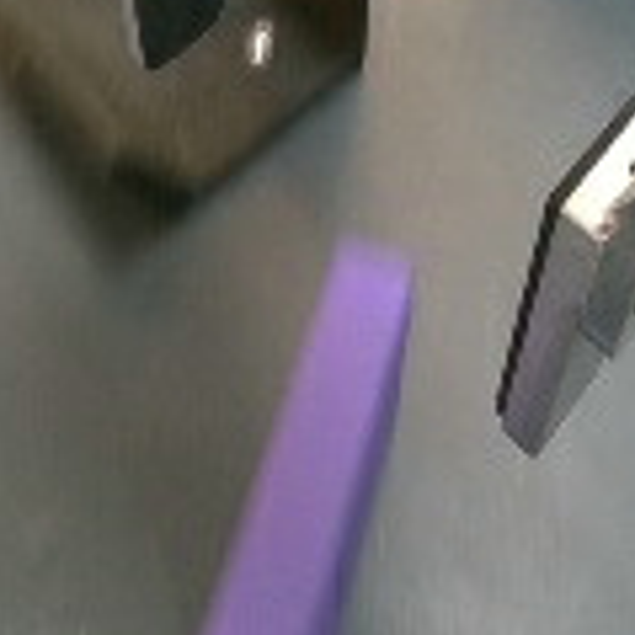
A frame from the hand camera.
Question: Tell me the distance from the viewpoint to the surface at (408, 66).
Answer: About 30.7 cm.

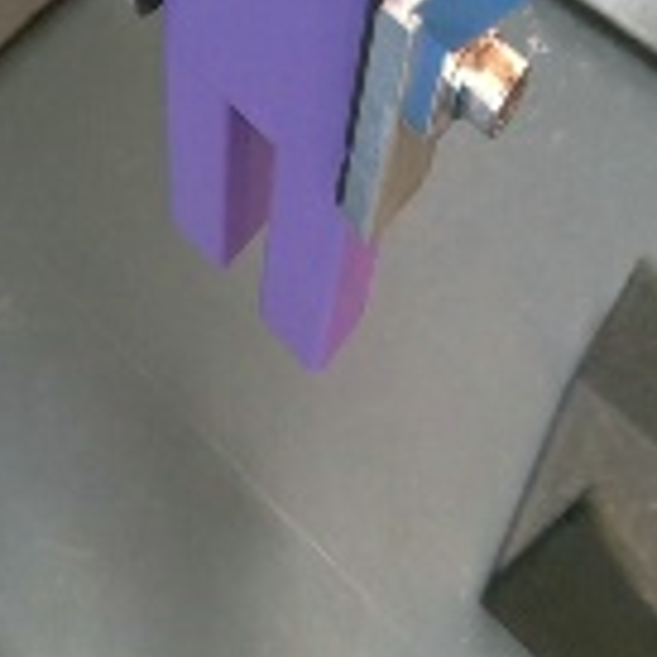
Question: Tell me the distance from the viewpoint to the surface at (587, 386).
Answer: About 29.8 cm.

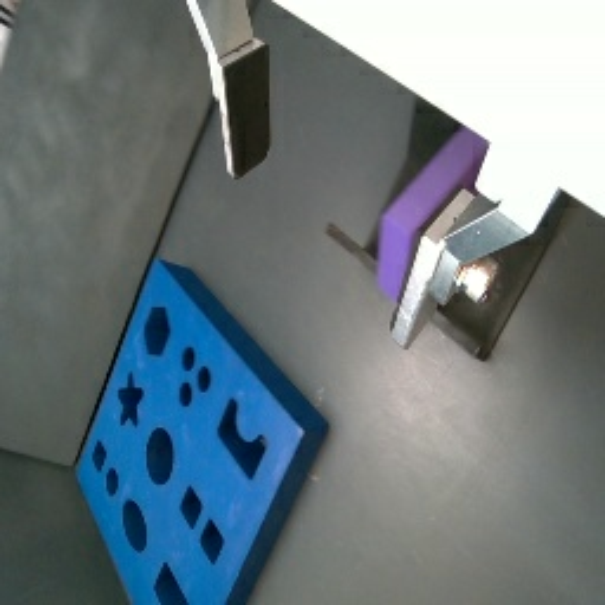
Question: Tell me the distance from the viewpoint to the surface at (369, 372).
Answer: About 32.2 cm.

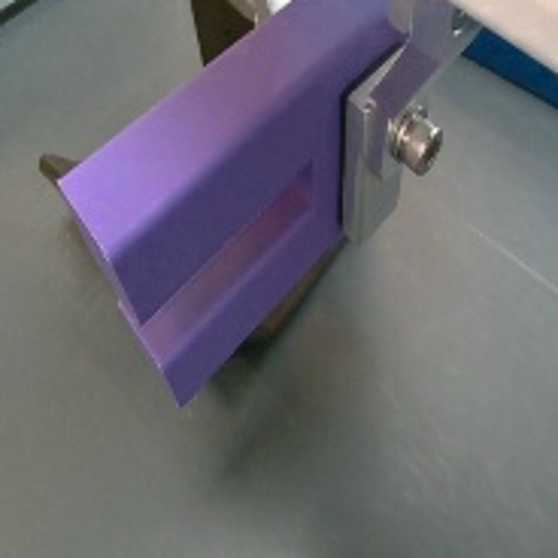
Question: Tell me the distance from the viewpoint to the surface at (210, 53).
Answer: About 26.6 cm.

